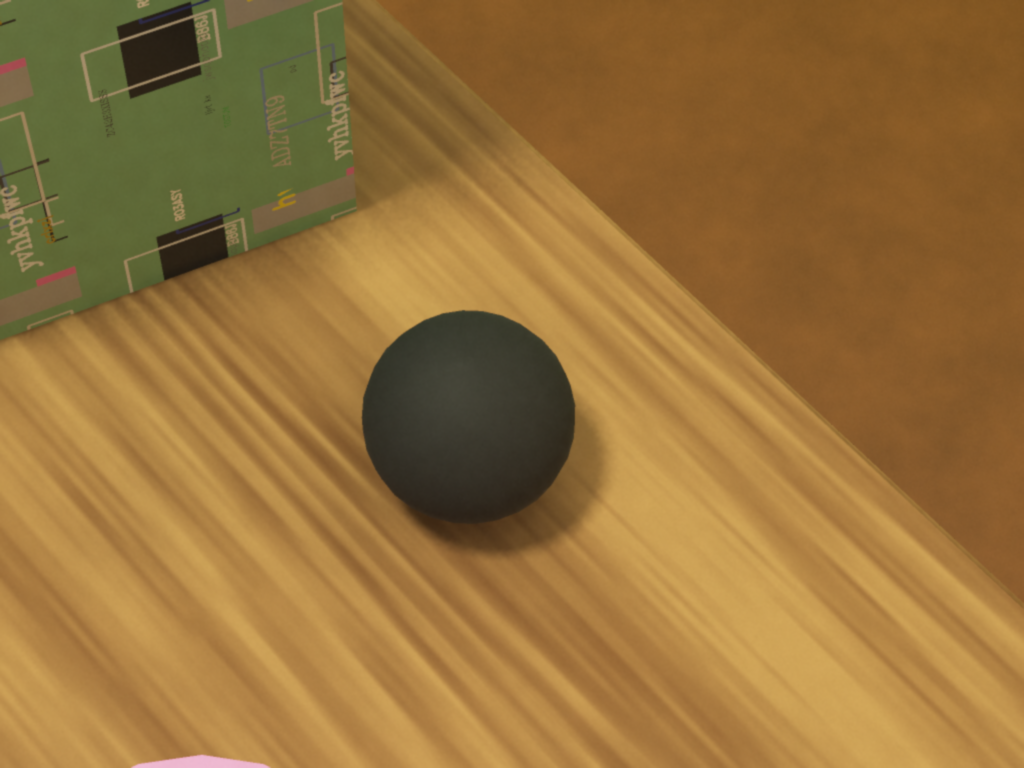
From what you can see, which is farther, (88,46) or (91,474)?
(91,474)

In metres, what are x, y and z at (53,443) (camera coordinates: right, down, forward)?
(-0.098, 0.013, 0.550)

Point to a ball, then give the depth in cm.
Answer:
(468,417), 50.7 cm

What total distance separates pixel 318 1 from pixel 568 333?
0.098 m

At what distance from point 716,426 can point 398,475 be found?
0.077 m

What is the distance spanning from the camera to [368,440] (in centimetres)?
52.2

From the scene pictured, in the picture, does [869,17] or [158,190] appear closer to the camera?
[158,190]

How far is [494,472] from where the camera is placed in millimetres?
511

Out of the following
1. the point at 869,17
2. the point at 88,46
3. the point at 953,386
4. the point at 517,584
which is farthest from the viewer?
the point at 869,17

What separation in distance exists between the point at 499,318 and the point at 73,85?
0.317 ft

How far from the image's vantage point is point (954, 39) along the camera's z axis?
173.5cm

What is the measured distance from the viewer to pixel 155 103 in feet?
1.702

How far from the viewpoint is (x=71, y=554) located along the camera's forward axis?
1.760 ft

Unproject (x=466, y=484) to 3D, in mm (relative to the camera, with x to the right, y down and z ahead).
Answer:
(-9, 20, 512)

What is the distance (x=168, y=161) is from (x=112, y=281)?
0.039m

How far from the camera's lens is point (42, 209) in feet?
1.743

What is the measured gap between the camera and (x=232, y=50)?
51.6 cm

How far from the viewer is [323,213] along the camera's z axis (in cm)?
57.6
